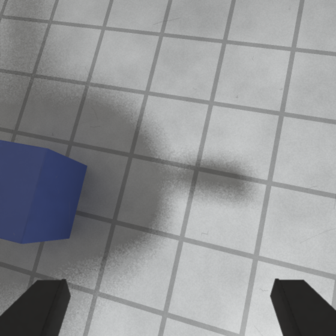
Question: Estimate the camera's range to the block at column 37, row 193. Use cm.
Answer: 13.5 cm

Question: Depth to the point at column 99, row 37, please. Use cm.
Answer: 19.6 cm

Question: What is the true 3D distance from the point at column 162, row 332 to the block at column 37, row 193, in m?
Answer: 0.098 m

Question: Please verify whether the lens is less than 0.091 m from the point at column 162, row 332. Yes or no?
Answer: No

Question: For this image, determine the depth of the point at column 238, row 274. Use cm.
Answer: 15.5 cm

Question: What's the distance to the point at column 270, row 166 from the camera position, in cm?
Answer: 16.3 cm

